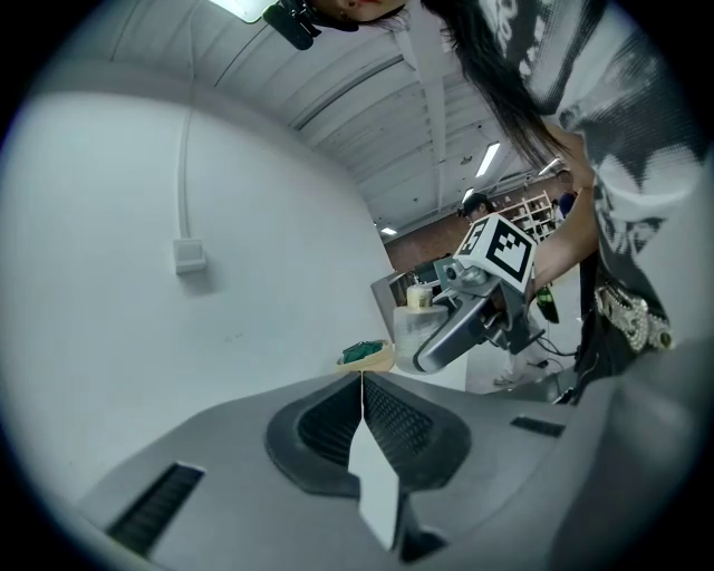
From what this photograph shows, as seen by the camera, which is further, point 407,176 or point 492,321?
point 407,176

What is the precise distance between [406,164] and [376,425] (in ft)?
10.775

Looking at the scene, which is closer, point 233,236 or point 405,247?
point 233,236

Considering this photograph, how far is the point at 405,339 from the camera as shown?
0.182 m

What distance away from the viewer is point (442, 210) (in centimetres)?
462.9

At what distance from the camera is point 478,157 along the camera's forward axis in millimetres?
2549

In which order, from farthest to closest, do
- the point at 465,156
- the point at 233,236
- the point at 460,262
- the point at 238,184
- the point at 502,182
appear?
1. the point at 502,182
2. the point at 465,156
3. the point at 238,184
4. the point at 233,236
5. the point at 460,262

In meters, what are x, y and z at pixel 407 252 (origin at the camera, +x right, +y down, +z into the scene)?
(1.442, -0.982, 4.789)

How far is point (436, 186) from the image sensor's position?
343.8cm

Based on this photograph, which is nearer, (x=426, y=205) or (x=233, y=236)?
(x=233, y=236)

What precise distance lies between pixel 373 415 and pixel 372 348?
0.531m

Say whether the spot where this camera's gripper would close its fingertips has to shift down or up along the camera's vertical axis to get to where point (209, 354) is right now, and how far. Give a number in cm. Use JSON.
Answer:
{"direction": "down", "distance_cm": 13.8}

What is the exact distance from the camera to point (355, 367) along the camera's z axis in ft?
1.781

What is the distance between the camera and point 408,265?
4.708 m

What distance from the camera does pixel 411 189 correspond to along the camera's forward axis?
3.265 meters

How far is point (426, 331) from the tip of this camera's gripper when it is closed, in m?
0.091

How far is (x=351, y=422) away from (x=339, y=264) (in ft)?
3.496

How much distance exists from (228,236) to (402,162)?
2.866 metres

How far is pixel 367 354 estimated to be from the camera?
1.907 feet

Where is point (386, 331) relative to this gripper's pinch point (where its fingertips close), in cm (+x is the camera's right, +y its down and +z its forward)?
(22.5, 33.3, 126.0)

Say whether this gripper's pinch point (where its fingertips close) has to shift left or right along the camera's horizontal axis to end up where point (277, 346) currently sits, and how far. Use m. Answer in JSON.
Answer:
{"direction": "left", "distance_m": 0.305}

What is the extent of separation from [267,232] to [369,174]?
8.128ft

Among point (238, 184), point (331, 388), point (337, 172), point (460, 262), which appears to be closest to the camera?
point (331, 388)

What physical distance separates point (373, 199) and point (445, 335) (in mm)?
3620

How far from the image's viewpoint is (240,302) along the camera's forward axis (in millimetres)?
494

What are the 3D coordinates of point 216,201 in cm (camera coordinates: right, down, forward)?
(-54.6, -32.7, 49.3)

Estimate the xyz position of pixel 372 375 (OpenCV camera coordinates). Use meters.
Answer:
(0.009, 0.058, 0.101)
